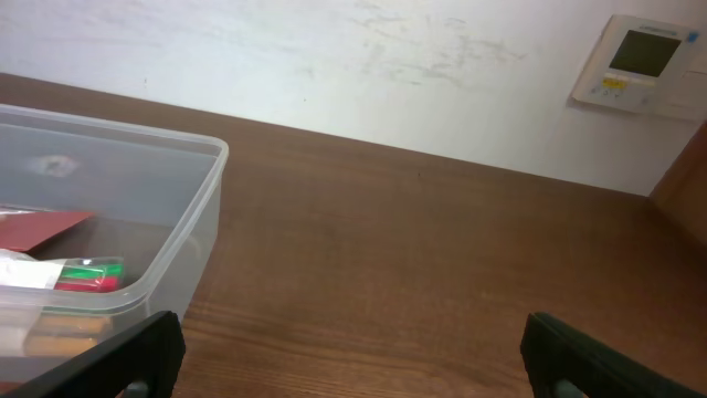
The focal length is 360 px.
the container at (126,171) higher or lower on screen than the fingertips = higher
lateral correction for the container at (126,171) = left
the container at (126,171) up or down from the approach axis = down
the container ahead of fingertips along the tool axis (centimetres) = 23.1
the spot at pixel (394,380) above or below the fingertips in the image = below
